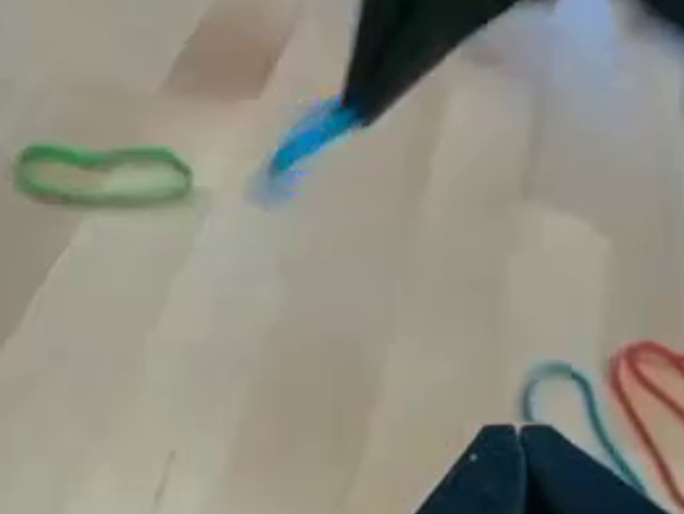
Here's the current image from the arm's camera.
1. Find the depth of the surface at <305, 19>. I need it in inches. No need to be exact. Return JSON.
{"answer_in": 20}
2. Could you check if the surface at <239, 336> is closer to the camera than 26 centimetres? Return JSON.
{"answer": false}
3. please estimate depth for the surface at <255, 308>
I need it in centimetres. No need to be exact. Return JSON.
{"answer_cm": 36}
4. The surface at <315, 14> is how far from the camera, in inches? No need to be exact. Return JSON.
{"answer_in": 20}
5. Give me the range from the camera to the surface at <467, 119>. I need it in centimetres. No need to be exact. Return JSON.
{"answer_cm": 47}
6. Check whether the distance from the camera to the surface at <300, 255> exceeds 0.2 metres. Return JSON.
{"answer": true}
